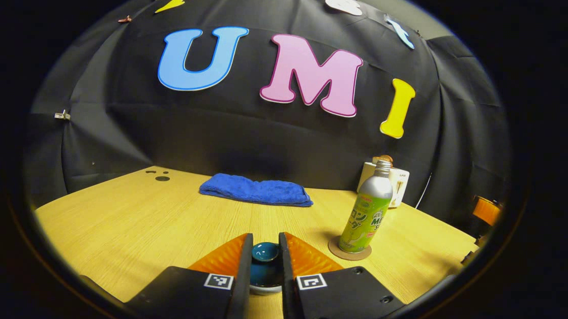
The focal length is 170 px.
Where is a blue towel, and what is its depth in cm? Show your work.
Pixel: (274, 193)
Edges: (203, 183), (309, 197)
Apparent size = sqrt((309 - 203)^2 + (197 - 183)^2) = 107 px
Physical size: about 33.7 cm
Distance from the camera = focal length * physical size / apparent size = 170 * 33.7 / 107 = 53.5 cm
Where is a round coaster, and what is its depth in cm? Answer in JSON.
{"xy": [333, 244], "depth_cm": 26.6}
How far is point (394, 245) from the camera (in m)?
0.23
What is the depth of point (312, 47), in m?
0.48
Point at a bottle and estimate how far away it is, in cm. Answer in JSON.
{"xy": [369, 208], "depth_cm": 21.1}
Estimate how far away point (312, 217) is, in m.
0.41
